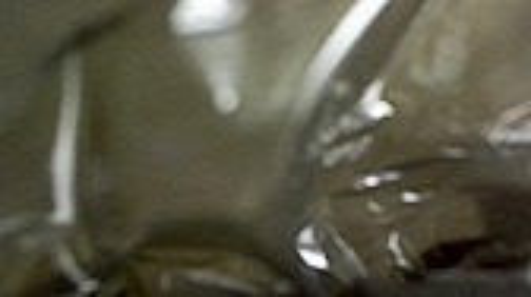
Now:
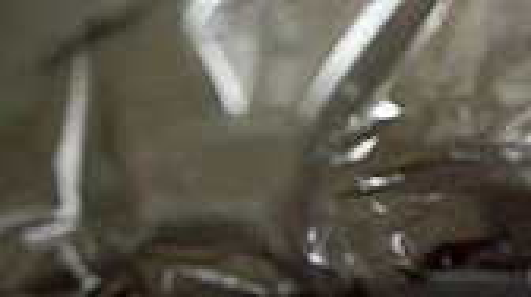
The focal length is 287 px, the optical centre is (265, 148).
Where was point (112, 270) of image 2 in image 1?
moved
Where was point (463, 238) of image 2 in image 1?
moved
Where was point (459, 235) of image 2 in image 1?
moved
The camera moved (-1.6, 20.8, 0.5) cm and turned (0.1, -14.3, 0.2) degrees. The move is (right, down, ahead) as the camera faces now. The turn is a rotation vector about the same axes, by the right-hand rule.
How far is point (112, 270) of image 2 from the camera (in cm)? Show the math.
Match in image 1: it moved, so can't triangulate
Estimated depth ~ 11.3 cm
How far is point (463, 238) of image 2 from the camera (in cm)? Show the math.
Match in image 1: it moved, so can't triangulate
Estimated depth ~ 11.2 cm
